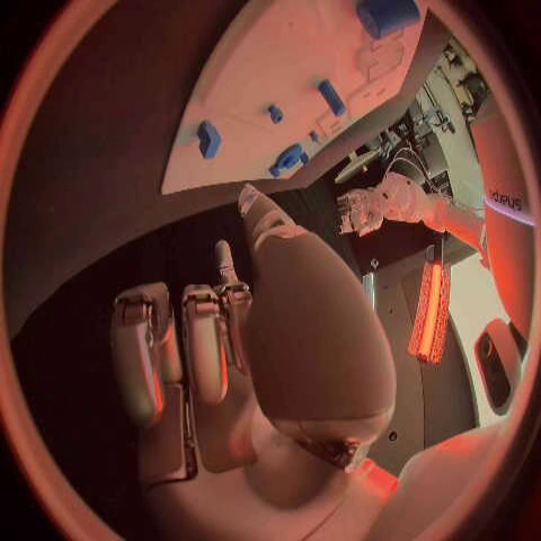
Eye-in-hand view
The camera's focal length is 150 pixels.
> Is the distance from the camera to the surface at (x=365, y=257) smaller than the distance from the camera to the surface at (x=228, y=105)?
No
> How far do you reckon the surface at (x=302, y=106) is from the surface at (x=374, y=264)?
2866 millimetres
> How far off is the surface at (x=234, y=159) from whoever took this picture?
204 millimetres
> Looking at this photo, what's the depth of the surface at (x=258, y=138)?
185 millimetres
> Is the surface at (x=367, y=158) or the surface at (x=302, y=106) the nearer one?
The surface at (x=302, y=106)
